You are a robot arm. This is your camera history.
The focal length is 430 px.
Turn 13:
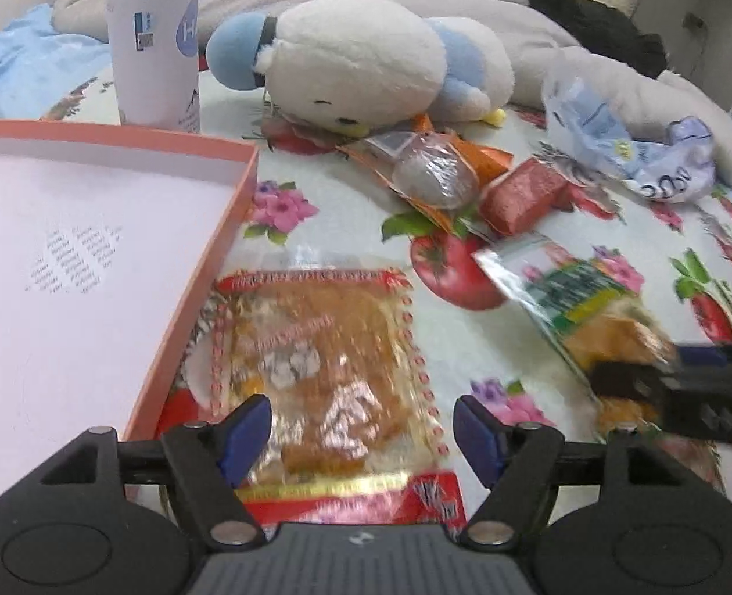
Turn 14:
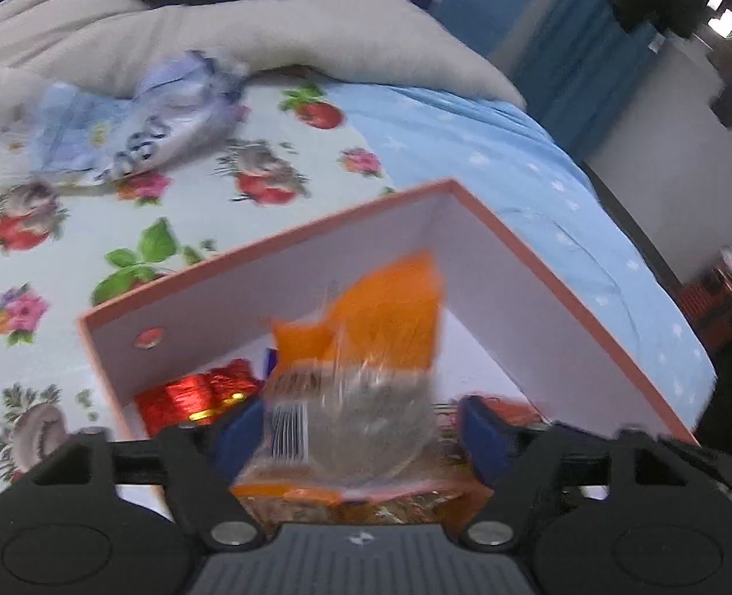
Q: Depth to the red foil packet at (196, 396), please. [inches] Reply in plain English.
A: It's about 10.9 inches away.
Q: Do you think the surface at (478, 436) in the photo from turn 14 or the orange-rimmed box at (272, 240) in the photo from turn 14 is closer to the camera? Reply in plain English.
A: The surface at (478, 436) in the photo from turn 14 is nearer the lens.
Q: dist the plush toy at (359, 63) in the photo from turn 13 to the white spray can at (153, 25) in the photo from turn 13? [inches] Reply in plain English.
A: They're about 5.3 inches apart.
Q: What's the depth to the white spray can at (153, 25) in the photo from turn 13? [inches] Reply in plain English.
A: 7.5 inches from the camera.
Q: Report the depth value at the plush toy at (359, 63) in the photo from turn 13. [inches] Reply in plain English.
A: I'd estimate 10.0 inches.
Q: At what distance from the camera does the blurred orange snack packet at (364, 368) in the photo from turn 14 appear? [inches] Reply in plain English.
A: It's 5.4 inches away.
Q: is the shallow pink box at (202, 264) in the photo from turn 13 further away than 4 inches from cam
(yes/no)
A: Yes
